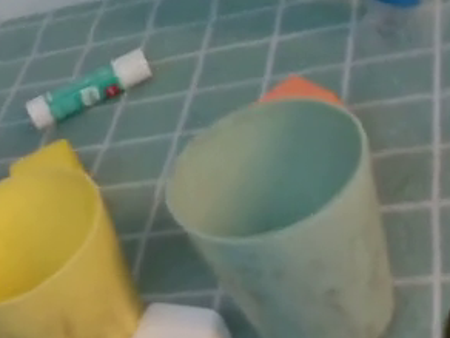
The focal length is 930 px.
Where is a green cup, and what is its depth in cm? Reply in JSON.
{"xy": [272, 193], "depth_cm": 39.8}
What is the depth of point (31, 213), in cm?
41.9
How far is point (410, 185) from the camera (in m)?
0.435
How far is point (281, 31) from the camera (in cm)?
57.8
